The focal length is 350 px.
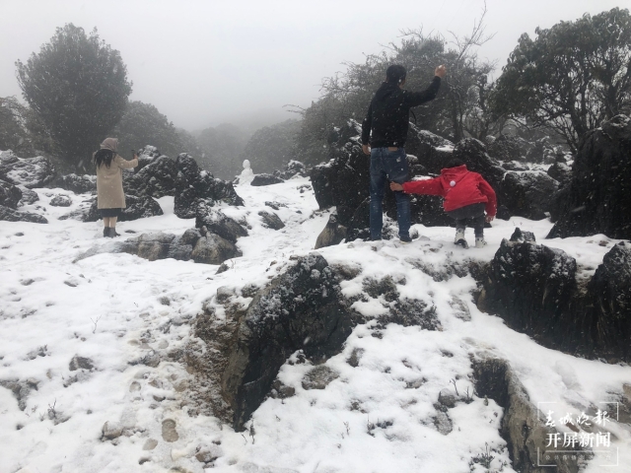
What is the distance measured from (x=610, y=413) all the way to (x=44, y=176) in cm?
1602

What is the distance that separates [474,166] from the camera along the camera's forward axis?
7.30m

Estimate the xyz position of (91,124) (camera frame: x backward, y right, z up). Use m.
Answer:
(-19.00, -12.09, 6.03)

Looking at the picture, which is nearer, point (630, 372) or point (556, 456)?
point (556, 456)

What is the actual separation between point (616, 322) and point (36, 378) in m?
5.57

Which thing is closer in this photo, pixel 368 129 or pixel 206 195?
pixel 368 129

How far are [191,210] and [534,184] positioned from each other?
8419 millimetres

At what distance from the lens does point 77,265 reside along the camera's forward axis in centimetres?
590

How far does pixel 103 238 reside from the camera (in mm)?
8227

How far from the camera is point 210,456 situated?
9.73ft

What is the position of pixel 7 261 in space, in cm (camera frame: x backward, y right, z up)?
(-640, -559, -46)

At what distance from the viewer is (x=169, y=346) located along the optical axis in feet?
12.9

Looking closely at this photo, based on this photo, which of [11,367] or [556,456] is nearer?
[556,456]

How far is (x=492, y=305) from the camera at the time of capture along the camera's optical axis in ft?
13.5

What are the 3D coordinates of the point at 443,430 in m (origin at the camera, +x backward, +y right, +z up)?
(-3.00, 1.09, -1.65)

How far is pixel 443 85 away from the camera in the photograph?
1466 centimetres

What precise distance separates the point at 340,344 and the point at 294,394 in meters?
0.72

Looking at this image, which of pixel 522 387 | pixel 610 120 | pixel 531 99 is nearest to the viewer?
pixel 522 387

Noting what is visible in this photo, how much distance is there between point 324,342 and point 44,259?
6.14 m

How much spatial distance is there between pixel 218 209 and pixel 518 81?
30.6 ft

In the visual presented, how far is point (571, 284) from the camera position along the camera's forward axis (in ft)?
12.0

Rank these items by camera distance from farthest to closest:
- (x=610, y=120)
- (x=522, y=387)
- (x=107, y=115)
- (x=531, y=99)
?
(x=107, y=115) > (x=531, y=99) > (x=610, y=120) > (x=522, y=387)

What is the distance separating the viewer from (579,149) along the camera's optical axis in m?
5.07
